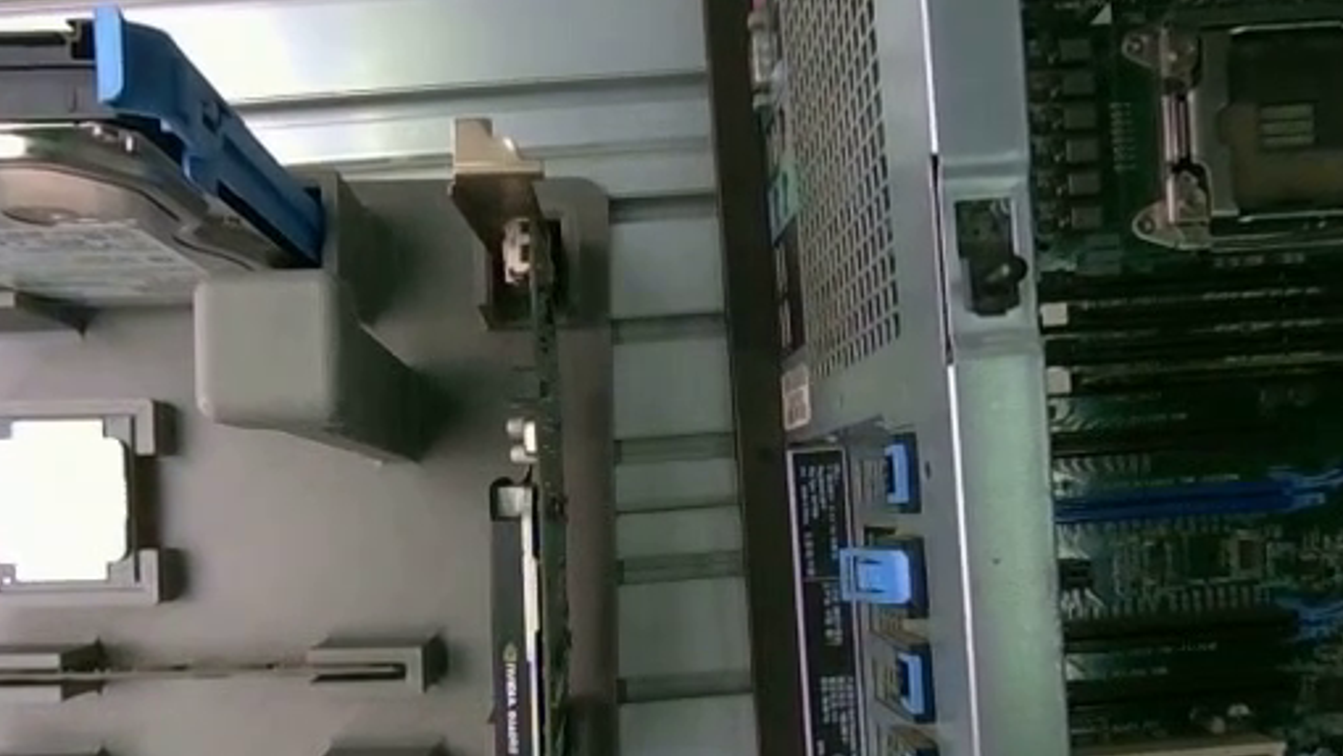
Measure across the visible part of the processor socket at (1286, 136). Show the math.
True size ≈ 7.5 cm
Endpoints: (1279, 5), (1293, 245)
Apparent size = √((1293 − 1279)² + (245 − 5)²) = 240 px
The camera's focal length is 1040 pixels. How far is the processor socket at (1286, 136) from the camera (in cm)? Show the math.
Distance = focal length × true size / apparent size = 1040 × 7.5 / 240 = 32.5 cm
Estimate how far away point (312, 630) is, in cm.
33.9
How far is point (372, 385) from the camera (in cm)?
25.1
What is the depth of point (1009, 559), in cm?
17.7
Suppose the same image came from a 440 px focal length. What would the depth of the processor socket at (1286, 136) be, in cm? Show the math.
Distance = focal length × true size / apparent size = 440 × 7.5 / 240 = 13.8 cm
